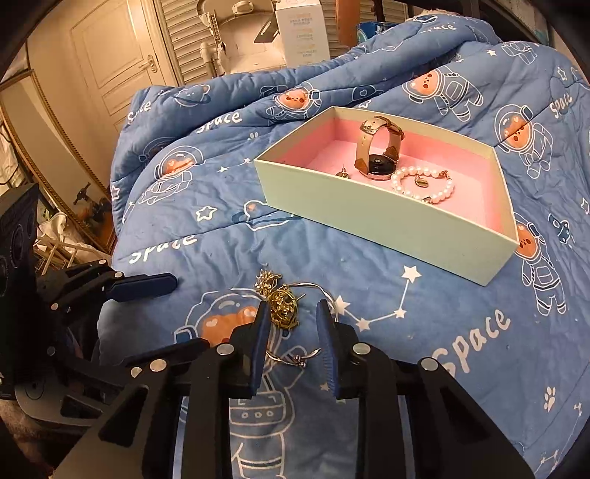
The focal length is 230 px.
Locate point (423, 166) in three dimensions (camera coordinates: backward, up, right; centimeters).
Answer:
(-21.0, 9.1, 14.4)

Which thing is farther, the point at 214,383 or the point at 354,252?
the point at 354,252

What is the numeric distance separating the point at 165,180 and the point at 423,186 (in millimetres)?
291

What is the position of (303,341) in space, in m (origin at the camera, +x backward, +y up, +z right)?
(-0.123, -0.053, 0.005)

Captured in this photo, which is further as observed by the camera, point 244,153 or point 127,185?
point 127,185

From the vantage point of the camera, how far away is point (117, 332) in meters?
0.128

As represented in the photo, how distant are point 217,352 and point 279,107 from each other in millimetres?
322

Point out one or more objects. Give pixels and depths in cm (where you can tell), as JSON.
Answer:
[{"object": "thin silver bangle", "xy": [320, 287]}, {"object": "blue quilt", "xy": [424, 332], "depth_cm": 11.3}]

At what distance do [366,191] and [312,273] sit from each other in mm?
64

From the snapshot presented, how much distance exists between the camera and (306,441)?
0.085 metres

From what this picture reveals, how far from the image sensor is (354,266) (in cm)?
15.0

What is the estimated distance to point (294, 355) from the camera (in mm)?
118

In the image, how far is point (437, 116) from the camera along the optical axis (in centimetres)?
22.0

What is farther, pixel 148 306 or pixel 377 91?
pixel 377 91

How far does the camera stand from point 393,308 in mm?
126

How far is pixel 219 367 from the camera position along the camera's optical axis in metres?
0.065

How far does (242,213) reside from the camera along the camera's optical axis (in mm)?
197

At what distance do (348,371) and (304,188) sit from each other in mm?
125
